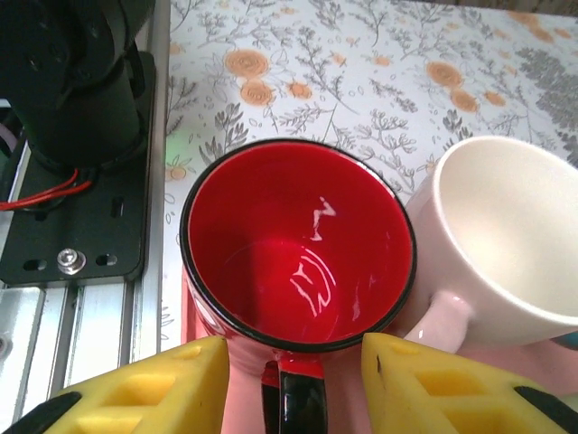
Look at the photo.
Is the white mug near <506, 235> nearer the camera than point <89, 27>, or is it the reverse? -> The white mug near <506, 235> and point <89, 27> differ in depth, and the closer of them is point <89, 27>.
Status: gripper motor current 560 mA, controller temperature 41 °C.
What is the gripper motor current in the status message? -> 560 mA
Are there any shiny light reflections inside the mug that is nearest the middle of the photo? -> Yes, bright white highlights.
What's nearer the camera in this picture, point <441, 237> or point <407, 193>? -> Of point <407, 193> and point <441, 237>, the one nearer the lens is point <441, 237>.
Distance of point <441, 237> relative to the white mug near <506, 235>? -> The vector from the white mug near <506, 235> to point <441, 237> has a length of 2.3 inches.
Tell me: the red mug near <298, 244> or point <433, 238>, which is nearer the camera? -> Depth-wise, of the red mug near <298, 244> and point <433, 238>, the nearer is point <433, 238>.
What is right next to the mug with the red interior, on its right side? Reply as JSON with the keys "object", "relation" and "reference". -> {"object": "white mug", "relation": "next to, on the right of", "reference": "mug with the red interior"}
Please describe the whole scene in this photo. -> Two mugs, one red inside with a black rim and one plain white, sit close together near a surface with a floral pattern. Yellow gripper fingers reach in from the bottom of the view. On the left there is black equipment with red wires, mounted by a metal rail.
